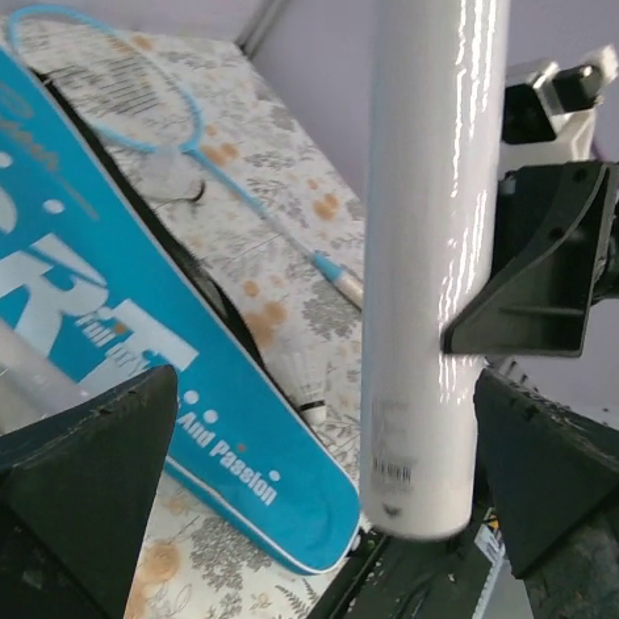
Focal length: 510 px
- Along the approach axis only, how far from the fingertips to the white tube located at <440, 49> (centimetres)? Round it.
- About 15 cm.
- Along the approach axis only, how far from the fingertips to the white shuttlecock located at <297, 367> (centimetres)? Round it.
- About 22 cm.
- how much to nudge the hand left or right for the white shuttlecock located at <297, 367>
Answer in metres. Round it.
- 0.03 m left.
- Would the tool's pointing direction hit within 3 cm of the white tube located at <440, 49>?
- No.
